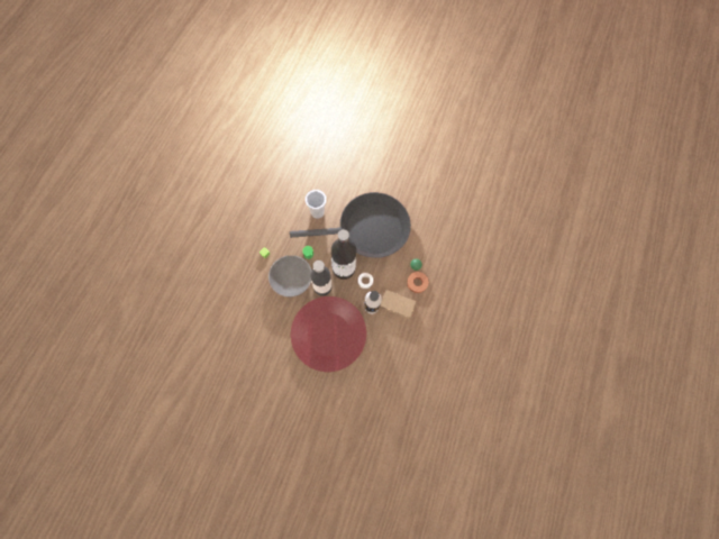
Judging by eye, the box near [397, 304] is 5 feet from the camera.
Seen from the camera, the bottle near [320, 279] lies at a depth of 4 feet.
A string stretched from the bottle near [320, 279] to pixel [633, 414] would measure 3 feet.
Measured in 3D, the distance from pixel [311, 256] to the box near [397, 304] is 1 foot.
A straight line from pixel [695, 316] to the plate near [328, 334] would be 4 feet long.
Judging by eye, the bowl near [290, 275] is 5 feet from the camera.
Seen from the camera, the plate near [328, 334] lies at a depth of 4 feet.
The camera sees pixel [303, 286] at a depth of 5 feet.
